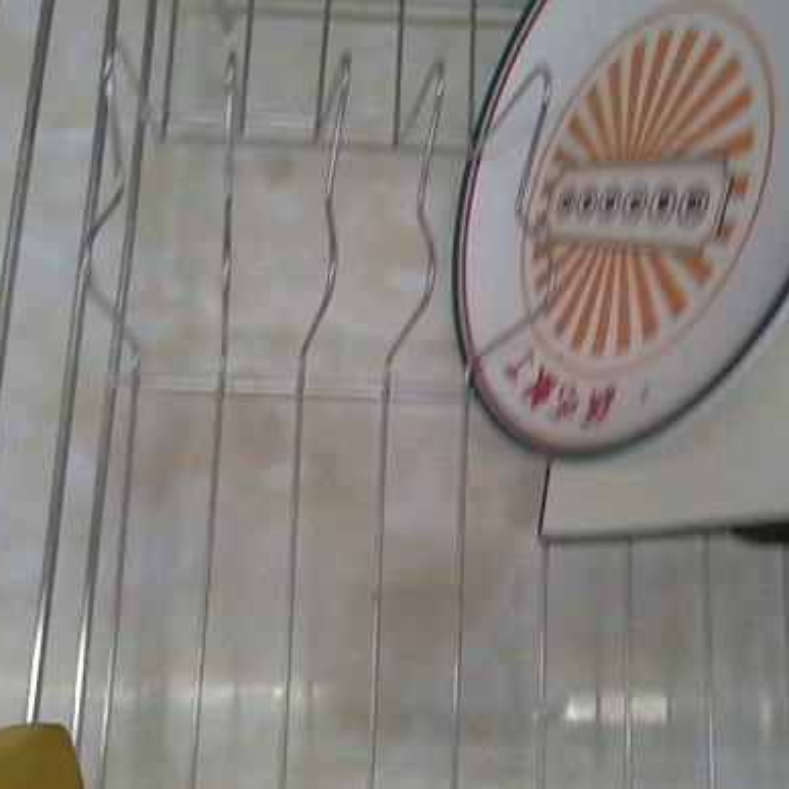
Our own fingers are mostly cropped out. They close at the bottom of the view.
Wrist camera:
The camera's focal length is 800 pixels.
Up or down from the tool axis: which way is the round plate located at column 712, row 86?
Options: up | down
up
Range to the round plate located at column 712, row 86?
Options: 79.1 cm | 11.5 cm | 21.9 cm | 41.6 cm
21.9 cm
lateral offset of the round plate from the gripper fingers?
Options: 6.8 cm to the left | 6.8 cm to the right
6.8 cm to the right
